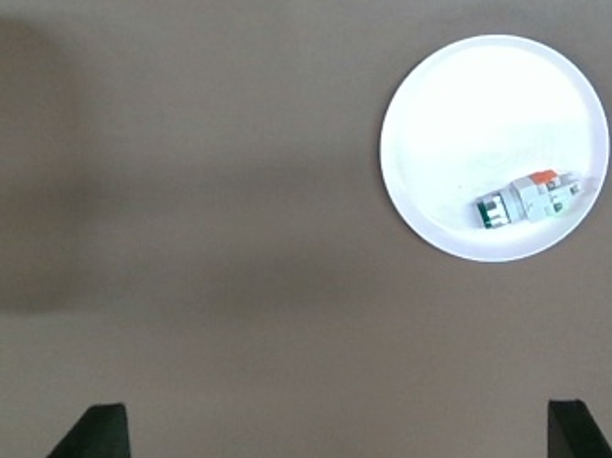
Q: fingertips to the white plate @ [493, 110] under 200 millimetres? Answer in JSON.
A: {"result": false}
